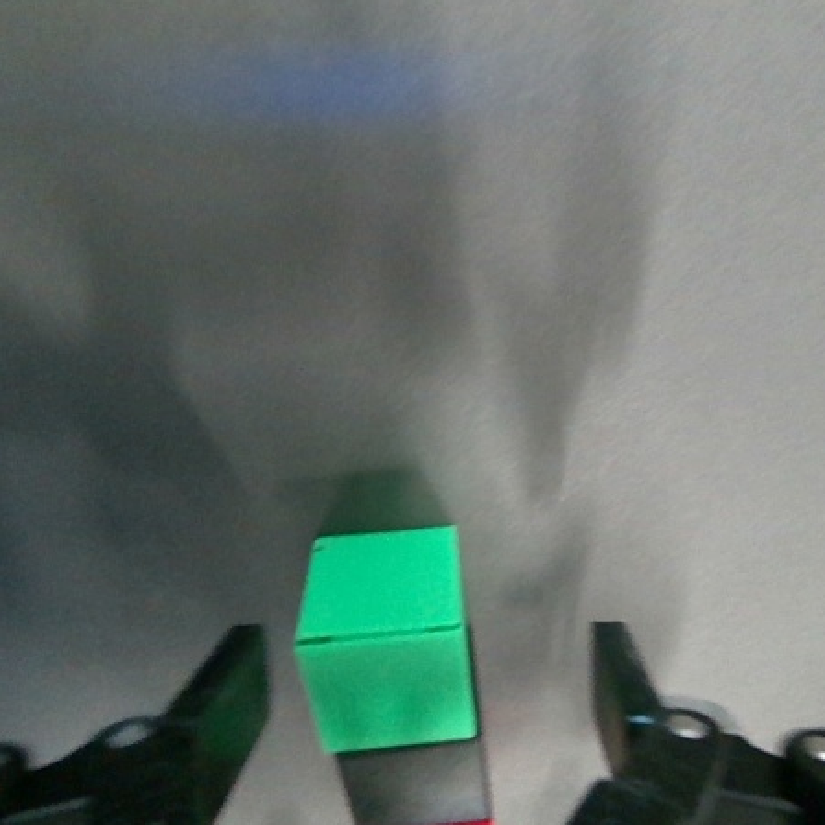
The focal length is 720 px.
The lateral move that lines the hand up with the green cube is 0.008 meters to the left.
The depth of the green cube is 0.139 meters.
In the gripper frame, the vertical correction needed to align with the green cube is 0.018 meters up.
